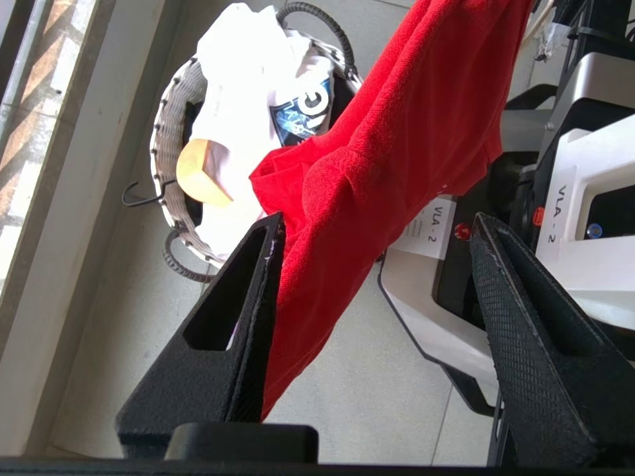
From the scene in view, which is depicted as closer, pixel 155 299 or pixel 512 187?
pixel 512 187

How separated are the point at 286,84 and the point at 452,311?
461mm

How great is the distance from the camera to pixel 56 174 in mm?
809

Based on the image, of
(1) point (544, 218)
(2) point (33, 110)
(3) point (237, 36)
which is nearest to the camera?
(1) point (544, 218)

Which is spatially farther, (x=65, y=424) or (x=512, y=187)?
(x=65, y=424)

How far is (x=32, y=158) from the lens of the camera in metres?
0.776

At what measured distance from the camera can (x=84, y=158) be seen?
882mm

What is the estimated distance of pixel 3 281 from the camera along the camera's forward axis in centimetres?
76.6

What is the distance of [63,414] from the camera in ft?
3.388

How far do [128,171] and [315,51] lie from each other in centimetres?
60.5

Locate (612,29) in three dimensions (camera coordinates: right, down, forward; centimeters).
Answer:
(32.6, -23.1, 45.6)

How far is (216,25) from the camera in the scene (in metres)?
0.672

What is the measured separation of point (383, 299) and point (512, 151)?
429mm

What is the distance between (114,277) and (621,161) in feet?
3.383

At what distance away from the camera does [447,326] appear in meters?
0.719

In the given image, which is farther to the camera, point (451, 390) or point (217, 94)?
point (451, 390)

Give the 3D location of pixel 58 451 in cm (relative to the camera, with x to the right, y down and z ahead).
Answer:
(-60.4, 49.9, 102.0)

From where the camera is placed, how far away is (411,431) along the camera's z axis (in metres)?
0.957

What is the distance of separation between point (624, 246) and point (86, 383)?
1.113 m

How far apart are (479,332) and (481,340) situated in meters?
0.015

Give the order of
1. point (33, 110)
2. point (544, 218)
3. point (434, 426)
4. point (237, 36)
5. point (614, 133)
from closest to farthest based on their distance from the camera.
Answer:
point (614, 133)
point (544, 218)
point (237, 36)
point (33, 110)
point (434, 426)

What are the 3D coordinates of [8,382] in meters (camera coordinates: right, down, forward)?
(-0.592, 0.278, 0.846)

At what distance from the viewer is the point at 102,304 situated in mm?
1044
